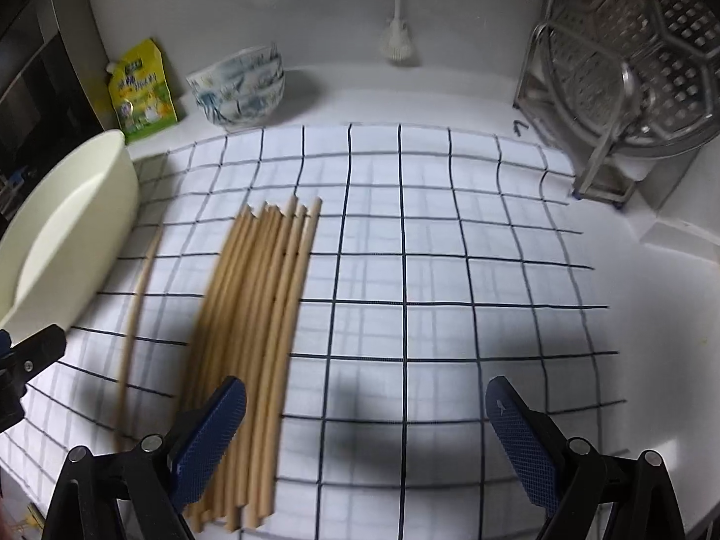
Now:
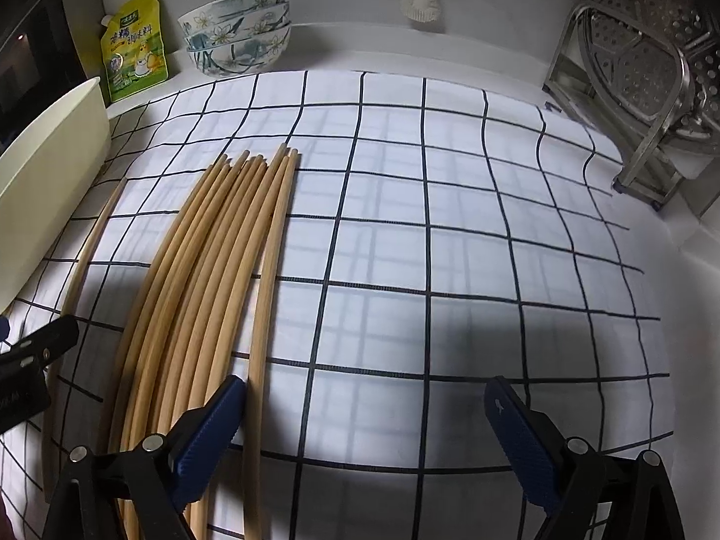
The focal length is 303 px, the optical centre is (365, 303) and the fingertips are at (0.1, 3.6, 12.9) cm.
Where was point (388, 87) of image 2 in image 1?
[371, 136]
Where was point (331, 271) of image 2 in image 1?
[337, 293]
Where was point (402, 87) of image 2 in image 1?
[382, 136]
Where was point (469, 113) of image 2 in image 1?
[437, 153]
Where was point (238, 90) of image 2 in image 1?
[248, 143]
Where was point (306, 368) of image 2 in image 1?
[324, 359]
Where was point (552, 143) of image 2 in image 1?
[509, 168]
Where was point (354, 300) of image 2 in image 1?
[354, 311]
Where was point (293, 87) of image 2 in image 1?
[294, 140]
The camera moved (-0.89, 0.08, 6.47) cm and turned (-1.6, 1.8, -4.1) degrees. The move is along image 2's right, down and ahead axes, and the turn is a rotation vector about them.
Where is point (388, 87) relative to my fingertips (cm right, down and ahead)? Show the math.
Same point in image 1: (371, 136)
Lens distortion: too large to triangulate
Estimated depth ≈ 18.6 cm
Right of the camera ≈ 1.8 cm
Down from the camera ≈ -16.4 cm
From the fingertips = (right, down, depth) − fingertips = (1.8, -16.4, 18.6) − (0.1, 3.6, 12.9) = (1.7, -20.0, 5.7) cm
Would the fingertips close on that exact spot? no
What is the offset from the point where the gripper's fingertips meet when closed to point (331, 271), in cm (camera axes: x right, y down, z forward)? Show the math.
Same point in image 1: (337, 293)
Lens distortion: small
With the camera's turn undone = (337, 293) rotated by (1.6, -1.8, 4.1) degrees = (328, 282)
Shift in y = 282 − 271 = 11 px
Pixels from centre = 282 − 303 = -21 px
Depth = (focal length × move down − pixels from centre × move ahead) / shift = (303 × 0.08 − (-21) × 6.47) / 11 = (24.24 − (-135.87)) / 11 = 160.11 / 11 = 14.6 cm
Right of the camera = (x − centre x) × depth / focal length = (331 − 365) × 14.6 / 303 = -1.6 cm
Down from the camera = (y − centre y) × depth / focal length = (271 − 303) × 14.6 / 303 = -1.5 cm
From the fingertips = (right, down, depth) − fingertips = (-1.6, -1.5, 14.6) − (0.1, 3.6, 12.9) = (-1.7, -5.1, 1.7) cm
Would the fingertips close on that exact spot? no
